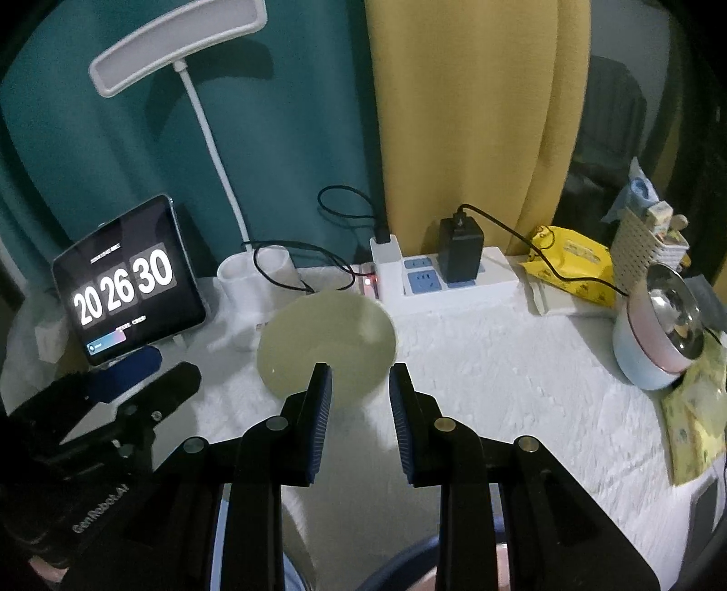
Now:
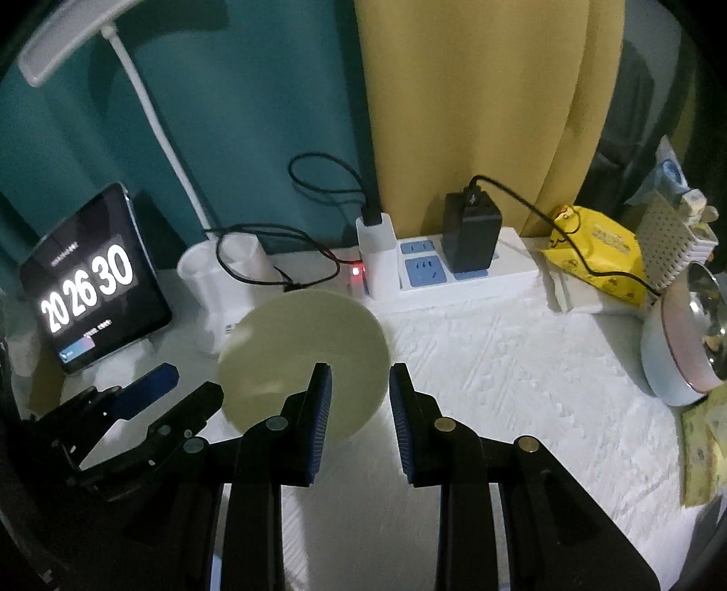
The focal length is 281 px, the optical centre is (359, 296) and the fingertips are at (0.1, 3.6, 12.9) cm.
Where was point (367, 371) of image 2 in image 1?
[376, 358]
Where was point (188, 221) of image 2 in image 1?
[227, 234]
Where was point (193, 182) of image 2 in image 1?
[239, 201]
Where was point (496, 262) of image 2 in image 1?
[483, 275]
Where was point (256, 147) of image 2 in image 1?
[292, 177]
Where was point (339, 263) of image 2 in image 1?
[354, 275]
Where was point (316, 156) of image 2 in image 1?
[339, 187]
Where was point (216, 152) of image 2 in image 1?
[260, 178]
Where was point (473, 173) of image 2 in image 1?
[460, 202]
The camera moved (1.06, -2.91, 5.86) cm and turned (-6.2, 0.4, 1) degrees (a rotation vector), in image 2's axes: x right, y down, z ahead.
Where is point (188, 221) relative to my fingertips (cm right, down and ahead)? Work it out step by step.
In image 1: (227, 234)
Lens distortion: too large to triangulate
Depth by eye ≈ 25.3 cm
Right of the camera ≈ -18.3 cm
Down from the camera ≈ -8.0 cm
From the fingertips = (right, down, depth) - fingertips = (-18.3, -8.0, 25.3) - (0.1, 3.6, 12.9) = (-18.4, -11.6, 12.4) cm
Between the fingers? no
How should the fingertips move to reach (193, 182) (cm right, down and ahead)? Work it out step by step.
In image 1: (239, 201)
Lens distortion: too large to triangulate
Depth by eye ≈ 20.6 cm
Right of the camera ≈ -15.0 cm
Down from the camera ≈ -10.3 cm
From the fingertips = (right, down, depth) - fingertips = (-15.0, -10.3, 20.6) - (0.1, 3.6, 12.9) = (-15.1, -13.9, 7.7) cm
Between the fingers? no
